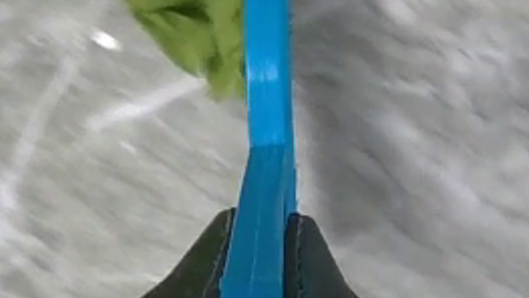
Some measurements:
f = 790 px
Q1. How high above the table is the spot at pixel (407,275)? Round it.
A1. 0 inches

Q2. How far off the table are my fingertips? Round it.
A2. 4 inches

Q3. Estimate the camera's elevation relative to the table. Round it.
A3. 10 inches

